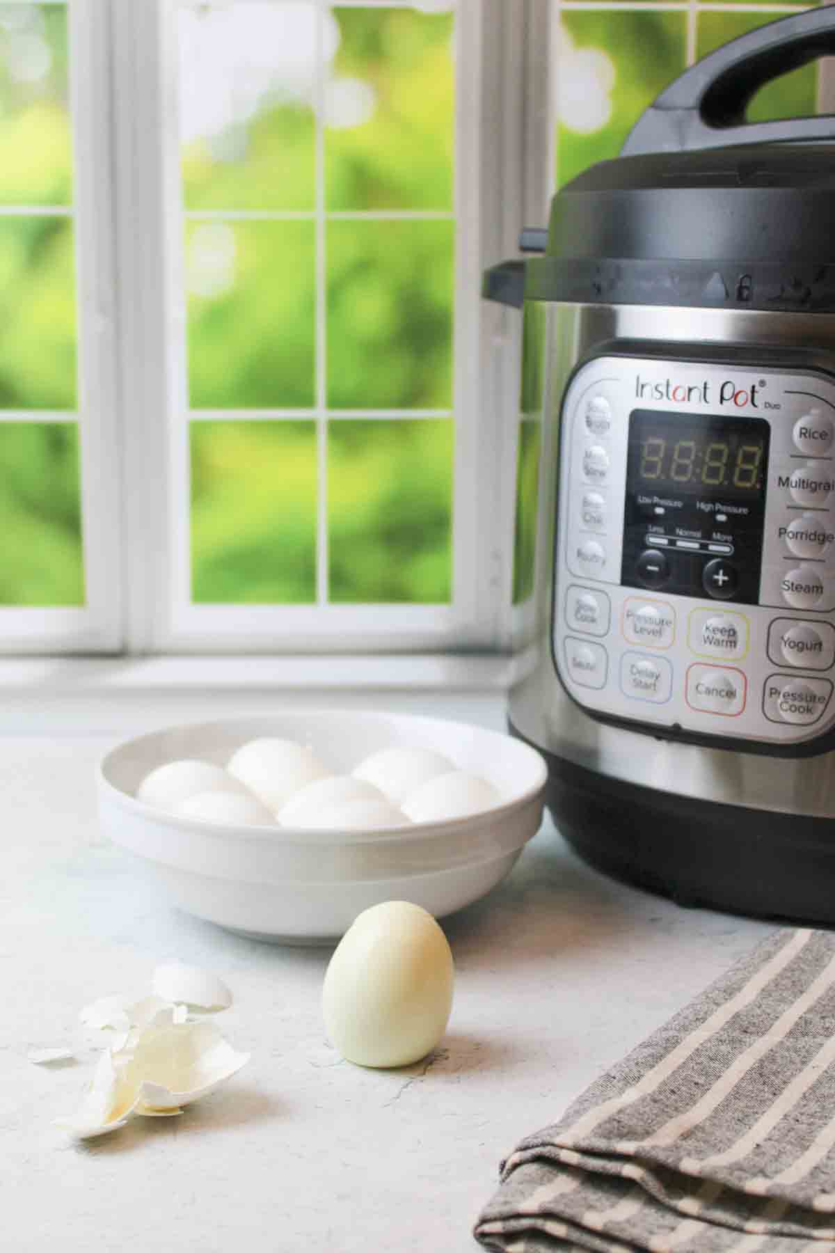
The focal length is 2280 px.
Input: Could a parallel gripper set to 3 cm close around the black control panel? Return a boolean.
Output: False
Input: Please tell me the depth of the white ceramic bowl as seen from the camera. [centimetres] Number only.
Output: 88.7
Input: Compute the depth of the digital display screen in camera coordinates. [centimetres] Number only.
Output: 92.4
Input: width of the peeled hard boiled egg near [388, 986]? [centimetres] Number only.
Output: 4.7
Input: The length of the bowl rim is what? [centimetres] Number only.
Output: 17.4
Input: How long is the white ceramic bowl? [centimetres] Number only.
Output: 17.2
